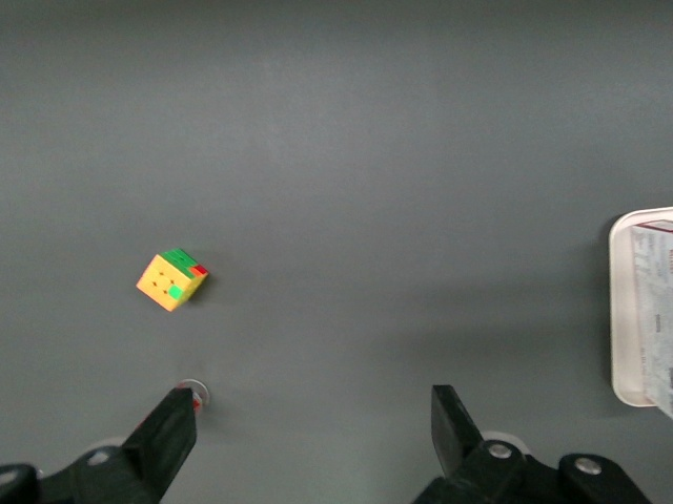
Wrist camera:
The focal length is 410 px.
<question>does the camera sit more than 20 cm from the point at x=572, y=459
Reply YES or NO.</question>
<answer>NO</answer>
<question>What is the depth value of the box located at x=654, y=315?</question>
<answer>51.5 cm</answer>
<question>What is the depth value of the point at x=158, y=480?</question>
<answer>12.0 cm</answer>
<question>Tell me how far into the scene the point at x=495, y=276 sits, measured from the camera.</question>
<answer>54.5 cm</answer>
<question>How far away does the point at x=56, y=55 sit from the point where this was shot?</question>
<answer>55.2 cm</answer>
